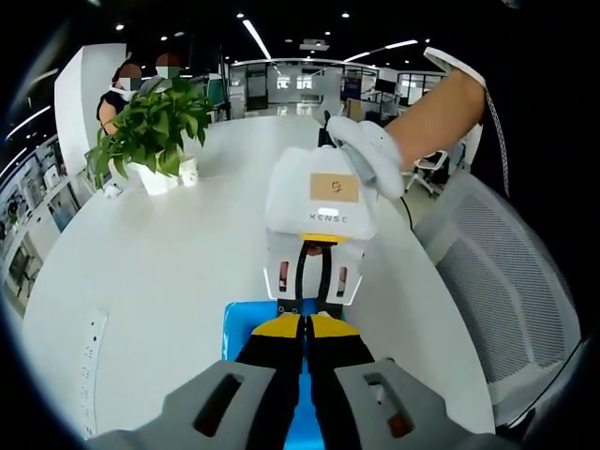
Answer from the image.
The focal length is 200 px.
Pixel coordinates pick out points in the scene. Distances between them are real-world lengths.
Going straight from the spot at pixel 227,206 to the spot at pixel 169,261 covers 0.176 m.
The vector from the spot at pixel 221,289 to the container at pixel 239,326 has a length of 0.090 m.
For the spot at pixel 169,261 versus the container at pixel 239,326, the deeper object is the spot at pixel 169,261.
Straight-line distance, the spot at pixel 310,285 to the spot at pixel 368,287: 0.084 m.
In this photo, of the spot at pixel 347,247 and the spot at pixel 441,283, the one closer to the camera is the spot at pixel 347,247.
